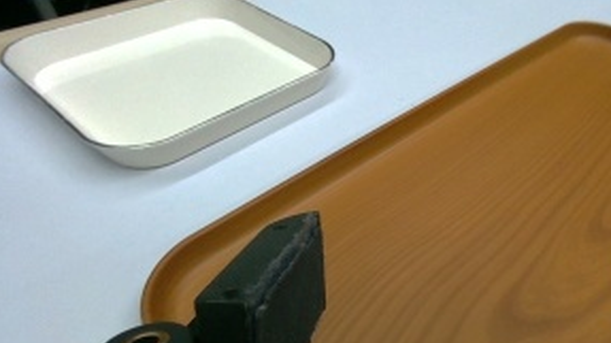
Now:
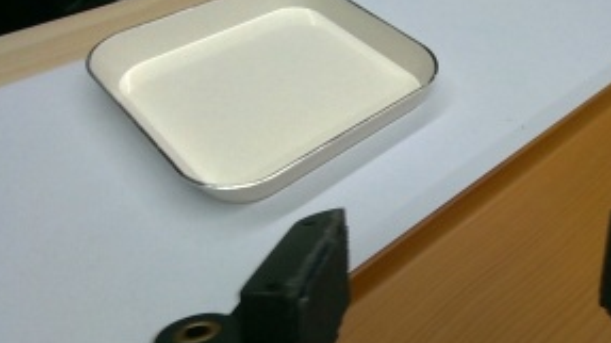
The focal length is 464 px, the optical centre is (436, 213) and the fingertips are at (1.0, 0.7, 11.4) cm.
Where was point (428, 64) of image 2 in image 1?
[326, 54]
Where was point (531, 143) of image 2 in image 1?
[411, 111]
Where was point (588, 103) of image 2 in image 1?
[468, 80]
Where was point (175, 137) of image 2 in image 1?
[84, 115]
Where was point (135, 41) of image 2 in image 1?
[51, 43]
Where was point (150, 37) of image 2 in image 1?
[66, 40]
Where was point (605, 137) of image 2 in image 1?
[482, 109]
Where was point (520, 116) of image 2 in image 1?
[410, 96]
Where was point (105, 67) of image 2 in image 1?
[20, 62]
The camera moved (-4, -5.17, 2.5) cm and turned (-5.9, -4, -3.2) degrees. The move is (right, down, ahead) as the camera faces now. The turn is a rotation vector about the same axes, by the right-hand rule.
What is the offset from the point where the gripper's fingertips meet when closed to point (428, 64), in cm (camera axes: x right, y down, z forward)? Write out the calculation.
Match in image 1: (326, 54)
Lens distortion: small
Without the rotation = (326, 54) rotated by (5.9, 4, 3.2) degrees = (366, -4)
Shift in y = -4 - 64 = -68 px
Pixels from centre = -4 - 213 = -217 px
Depth = (focal length * move down - pixels from centre * move ahead) / shift = (464 * (-5.17) - (-217) * 2.5) / (-68) = (-2398.88 - (-542.5)) / (-68) = -1856.38 / (-68) = 27.3 cm
Right of the camera = (x - centre x) * depth / focal length = (428 - 436) * 27.3 / 464 = -0.5 cm
Down from the camera = (y - centre y) * depth / focal length = (64 - 213) * 27.3 / 464 = -8.8 cm
Offset = (right, down, depth) - fingertips = (-0.5, -8.8, 27.3) - (1.0, 0.7, 11.4) = (-1.5, -9.5, 15.9) cm
Would closing now pinch that exact spot? no
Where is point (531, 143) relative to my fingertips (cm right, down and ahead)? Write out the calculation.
Match in image 1: (411, 111)
Lens distortion: small
Without the rotation = (411, 111) rotated by (5.9, 4, 3.2) degrees = (450, 59)
Shift in y = 59 - 143 = -84 px
Pixels from centre = 59 - 213 = -154 px
Depth = (focal length * move down - pixels from centre * move ahead) / shift = (464 * (-5.17) - (-154) * 2.5) / (-84) = (-2398.88 - (-385)) / (-84) = -2013.88 / (-84) = 24.0 cm
Right of the camera = (x - centre x) * depth / focal length = (531 - 436) * 24.0 / 464 = 4.9 cm
Down from the camera = (y - centre y) * depth / focal length = (143 - 213) * 24.0 / 464 = -3.6 cm
Offset = (right, down, depth) - fingertips = (4.9, -3.6, 24.0) - (1.0, 0.7, 11.4) = (3.9, -4.3, 12.6) cm
Would closing now pinch that exact spot? no
